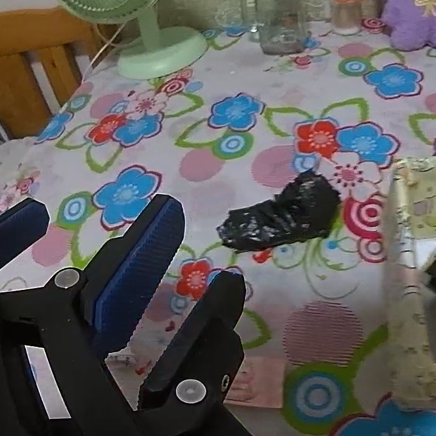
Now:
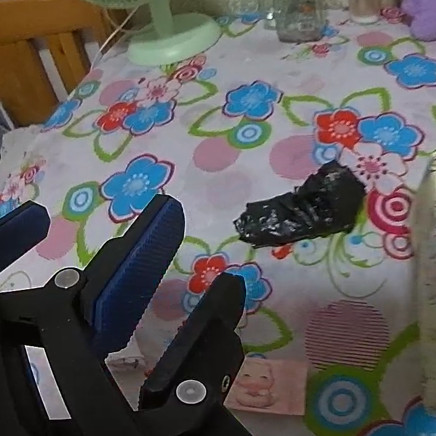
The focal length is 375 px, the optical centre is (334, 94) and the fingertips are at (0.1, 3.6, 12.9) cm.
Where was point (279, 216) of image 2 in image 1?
[259, 223]
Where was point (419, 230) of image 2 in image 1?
[387, 235]
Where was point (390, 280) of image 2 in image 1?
[363, 282]
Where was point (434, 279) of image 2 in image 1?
[396, 281]
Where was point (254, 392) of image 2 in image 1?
[235, 386]
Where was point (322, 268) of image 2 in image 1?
[299, 271]
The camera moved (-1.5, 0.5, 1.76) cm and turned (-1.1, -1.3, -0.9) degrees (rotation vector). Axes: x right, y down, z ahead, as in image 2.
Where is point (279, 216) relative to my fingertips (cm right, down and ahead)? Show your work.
Match in image 1: (259, 223)
Lens distortion: too large to triangulate
Depth by eye ≈ 28.1 cm
Right of the camera ≈ -4.2 cm
Down from the camera ≈ 9.6 cm
Offset = (right, down, depth) - fingertips = (-4.2, 9.6, 28.1) - (0.1, 3.6, 12.9) = (-4.3, 6.0, 15.2) cm
If I closed now, would that point be between the fingertips? no
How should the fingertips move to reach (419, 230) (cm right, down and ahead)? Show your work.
Match in image 1: (387, 235)
Lens distortion: too large to triangulate
Depth by eye ≈ 23.2 cm
Right of the camera ≈ 5.6 cm
Down from the camera ≈ 9.0 cm
Offset = (right, down, depth) - fingertips = (5.6, 9.0, 23.2) - (0.1, 3.6, 12.9) = (5.5, 5.4, 10.3) cm
If I closed now, would that point be between the fingertips? no
